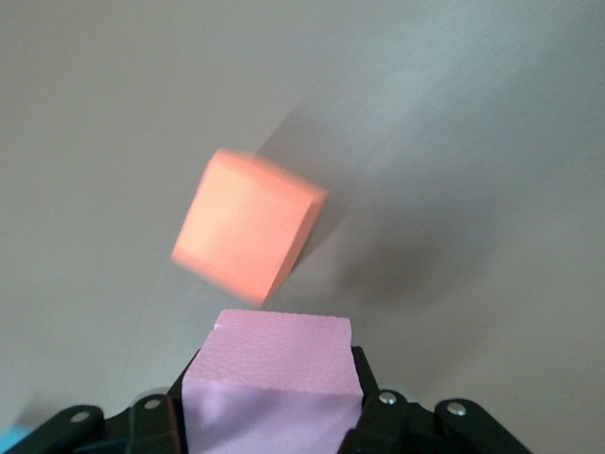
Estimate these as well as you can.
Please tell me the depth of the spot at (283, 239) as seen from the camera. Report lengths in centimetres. 19.1
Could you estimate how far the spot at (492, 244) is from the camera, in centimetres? 22.6
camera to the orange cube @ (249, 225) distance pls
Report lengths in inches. 7.6
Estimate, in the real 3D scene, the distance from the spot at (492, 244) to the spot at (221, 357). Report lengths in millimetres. 179
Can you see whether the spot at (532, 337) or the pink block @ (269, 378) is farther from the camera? spot at (532, 337)
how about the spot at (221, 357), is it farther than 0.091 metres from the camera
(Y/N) Y
